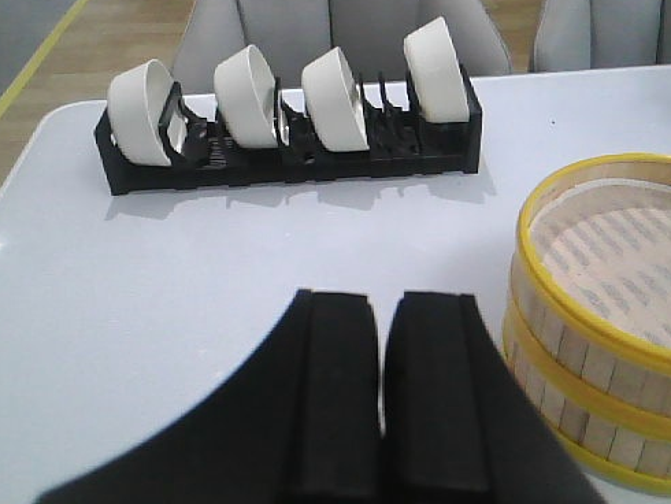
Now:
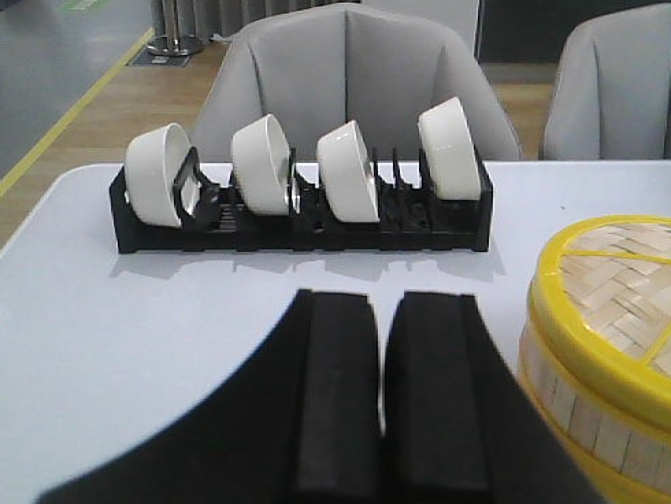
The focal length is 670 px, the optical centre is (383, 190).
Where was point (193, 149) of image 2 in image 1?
[176, 84]
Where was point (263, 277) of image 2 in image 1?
[258, 211]
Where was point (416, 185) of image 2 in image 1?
[405, 108]
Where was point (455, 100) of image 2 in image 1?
[440, 20]
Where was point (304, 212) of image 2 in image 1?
[293, 144]
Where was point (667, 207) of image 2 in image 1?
[658, 116]
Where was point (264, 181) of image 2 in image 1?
[250, 116]
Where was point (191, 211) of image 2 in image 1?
[179, 149]
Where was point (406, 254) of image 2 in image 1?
[397, 179]
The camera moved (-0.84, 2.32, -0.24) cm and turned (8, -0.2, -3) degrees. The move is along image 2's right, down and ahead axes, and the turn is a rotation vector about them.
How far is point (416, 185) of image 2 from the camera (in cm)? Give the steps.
Same point in image 1: (405, 108)
Lens distortion: small
Without the rotation = (405, 108) rotated by (-8, 0.2, 3) degrees = (409, 203)
Disparity in y = 203 - 185 = 18 px
Pixels from centre = 203 - 190 = 13 px
Depth = (focal length × move down - pixels from centre × move ahead) / disparity = (670 × 2.32 - 13 × (-0.24)) / 18 = (1554.4 - (-3.12)) / 18 = 1557.52 / 18 = 86.5 cm
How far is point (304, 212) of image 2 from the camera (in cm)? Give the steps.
Same point in image 1: (293, 144)
Lens distortion: small
Without the rotation = (293, 144) rotated by (-8, 0.2, 3) degrees = (295, 233)
Disparity in y = 233 - 212 = 21 px
Pixels from centre = 233 - 190 = 43 px
Depth = (focal length × move down - pixels from centre × move ahead) / disparity = (670 × 2.32 - 43 × (-0.24)) / 21 = (1554.4 - (-10.32)) / 21 = 1564.72 / 21 = 74.5 cm
